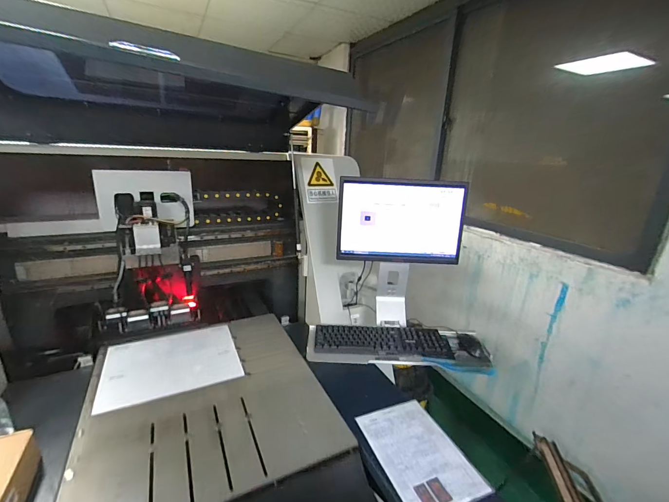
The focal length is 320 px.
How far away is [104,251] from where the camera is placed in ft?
4.317

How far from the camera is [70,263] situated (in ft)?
4.208

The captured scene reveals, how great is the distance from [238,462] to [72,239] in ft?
3.529

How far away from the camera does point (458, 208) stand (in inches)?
43.00

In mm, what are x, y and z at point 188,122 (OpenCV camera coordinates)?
(-539, -476, 1191)

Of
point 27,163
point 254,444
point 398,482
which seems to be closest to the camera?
point 398,482

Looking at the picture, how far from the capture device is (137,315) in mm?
1237

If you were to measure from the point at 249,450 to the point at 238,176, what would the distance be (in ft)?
3.729

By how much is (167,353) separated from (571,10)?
7.065 ft

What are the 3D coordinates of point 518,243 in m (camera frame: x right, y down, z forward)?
(0.913, -0.037, 1.602)

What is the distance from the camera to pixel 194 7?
2.181m

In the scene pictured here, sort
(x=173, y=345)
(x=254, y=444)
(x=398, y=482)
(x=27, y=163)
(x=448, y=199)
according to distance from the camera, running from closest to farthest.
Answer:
1. (x=398, y=482)
2. (x=254, y=444)
3. (x=448, y=199)
4. (x=173, y=345)
5. (x=27, y=163)

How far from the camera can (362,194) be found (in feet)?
3.569

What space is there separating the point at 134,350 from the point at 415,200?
1.137 metres

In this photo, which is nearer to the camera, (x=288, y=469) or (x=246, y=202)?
(x=288, y=469)

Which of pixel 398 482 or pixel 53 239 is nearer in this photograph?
pixel 398 482

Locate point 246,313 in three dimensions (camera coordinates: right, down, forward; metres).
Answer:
(-0.471, 0.335, 1.729)

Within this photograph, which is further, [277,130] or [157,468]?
[277,130]

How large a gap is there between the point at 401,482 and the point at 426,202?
810 millimetres

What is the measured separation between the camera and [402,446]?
0.853 m

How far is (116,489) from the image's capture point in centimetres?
70.6

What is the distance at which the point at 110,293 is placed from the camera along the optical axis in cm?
131.5

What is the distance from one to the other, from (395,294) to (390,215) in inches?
12.51
